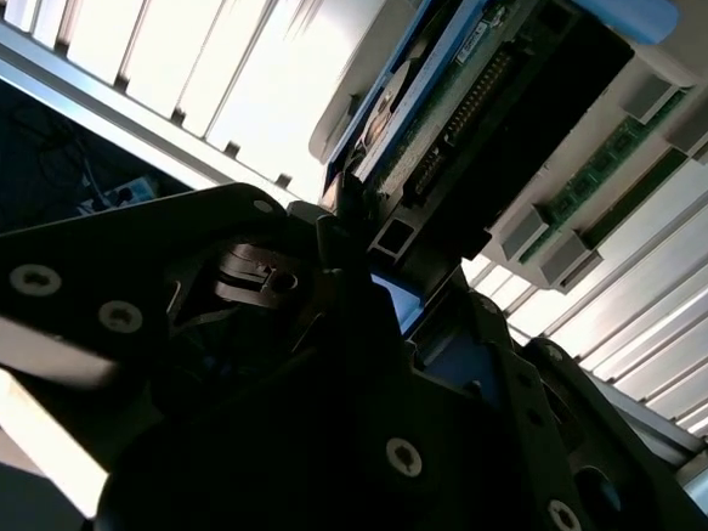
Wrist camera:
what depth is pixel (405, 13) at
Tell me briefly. 264 mm or so.
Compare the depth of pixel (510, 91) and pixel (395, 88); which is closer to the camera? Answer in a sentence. Pixel (510, 91) is closest.
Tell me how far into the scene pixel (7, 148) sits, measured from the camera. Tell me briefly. Roughly 1199 mm.
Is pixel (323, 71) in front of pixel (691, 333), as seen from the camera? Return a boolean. true
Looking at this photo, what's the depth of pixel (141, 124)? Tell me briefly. Close to 314 mm.
